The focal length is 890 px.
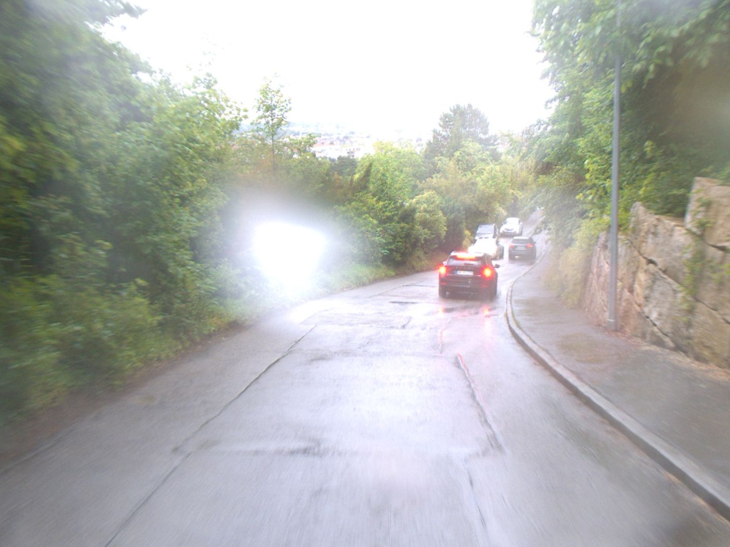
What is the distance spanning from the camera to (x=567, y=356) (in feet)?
40.3

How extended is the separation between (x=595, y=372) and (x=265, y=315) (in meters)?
11.4

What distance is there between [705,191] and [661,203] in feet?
8.88

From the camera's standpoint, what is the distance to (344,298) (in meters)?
26.8

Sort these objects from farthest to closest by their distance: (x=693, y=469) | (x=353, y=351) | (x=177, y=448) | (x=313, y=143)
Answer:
(x=313, y=143), (x=353, y=351), (x=177, y=448), (x=693, y=469)

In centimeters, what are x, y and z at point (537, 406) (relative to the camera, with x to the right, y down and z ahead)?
(178, 131, 912)

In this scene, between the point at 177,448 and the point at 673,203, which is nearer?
the point at 177,448

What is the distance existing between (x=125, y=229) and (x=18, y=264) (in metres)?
3.32

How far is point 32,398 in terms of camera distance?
784cm

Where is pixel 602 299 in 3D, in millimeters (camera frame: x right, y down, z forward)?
(4946, 514, 18320)

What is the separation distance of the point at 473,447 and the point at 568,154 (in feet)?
84.0

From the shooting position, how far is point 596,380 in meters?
9.78

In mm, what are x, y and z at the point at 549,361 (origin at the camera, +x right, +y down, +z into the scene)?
(2536, 1153, 12105)

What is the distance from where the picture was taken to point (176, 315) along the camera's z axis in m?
13.4

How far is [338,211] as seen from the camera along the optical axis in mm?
35156

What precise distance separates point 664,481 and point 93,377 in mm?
5896

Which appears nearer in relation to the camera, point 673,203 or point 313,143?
point 673,203

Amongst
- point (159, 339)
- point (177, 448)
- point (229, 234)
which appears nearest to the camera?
point (177, 448)

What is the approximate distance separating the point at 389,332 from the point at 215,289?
11.5ft

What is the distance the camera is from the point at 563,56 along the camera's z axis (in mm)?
14886

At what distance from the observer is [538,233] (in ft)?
102

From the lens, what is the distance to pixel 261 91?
27311 mm
